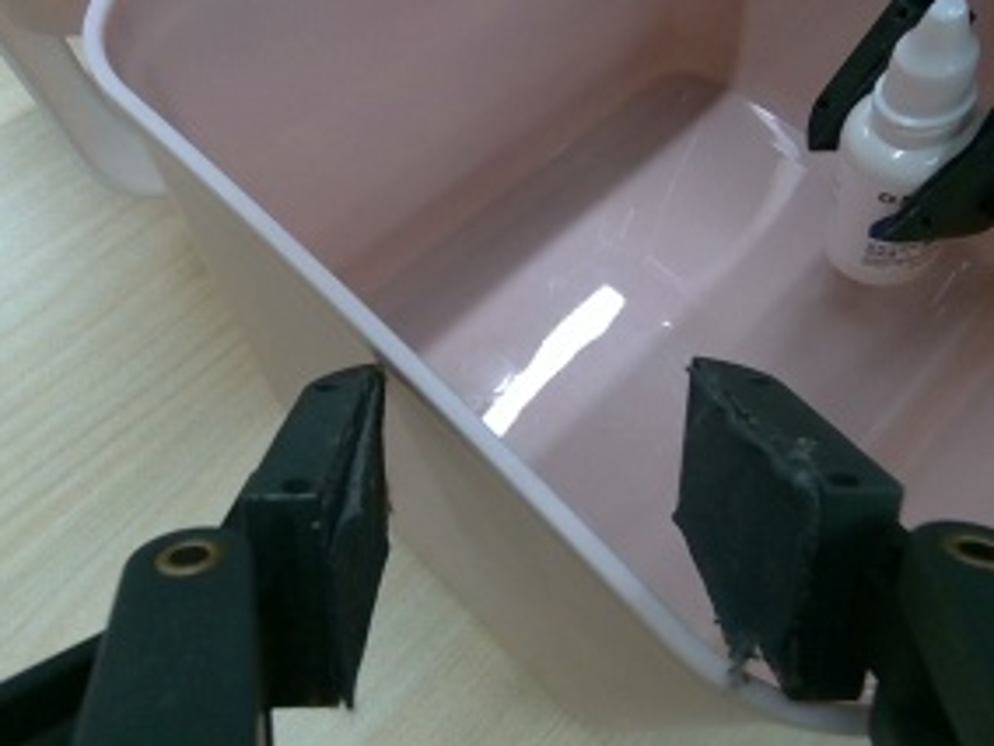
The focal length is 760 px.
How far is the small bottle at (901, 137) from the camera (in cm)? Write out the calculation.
Physical size ≈ 2.3 cm
Opposite edges: (849, 122), (953, 153)
Size in pixels = √((953 − 849)² + (153 − 122)²) = 109 px
Depth = focal length × physical size ÷ size in pixels = 760 × 2.3 ÷ 109 = 16.0 cm
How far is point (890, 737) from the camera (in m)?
0.065
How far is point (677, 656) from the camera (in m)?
0.073
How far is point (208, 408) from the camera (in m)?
0.227
